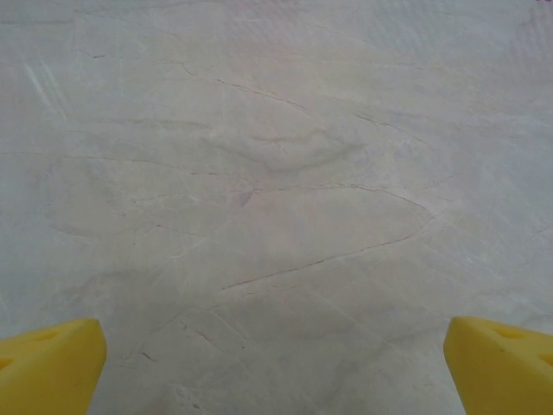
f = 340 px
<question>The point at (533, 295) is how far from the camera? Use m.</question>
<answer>Roughly 0.160 metres.</answer>
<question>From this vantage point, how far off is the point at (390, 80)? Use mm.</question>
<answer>260 millimetres from the camera.</answer>
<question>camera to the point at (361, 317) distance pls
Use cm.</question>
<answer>15.0 centimetres, roughly.</answer>
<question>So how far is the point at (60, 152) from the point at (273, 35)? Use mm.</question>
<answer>Around 196 millimetres, point to point.</answer>
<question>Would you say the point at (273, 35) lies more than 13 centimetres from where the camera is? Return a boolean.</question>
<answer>True</answer>
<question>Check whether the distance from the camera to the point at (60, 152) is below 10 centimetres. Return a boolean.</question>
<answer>False</answer>
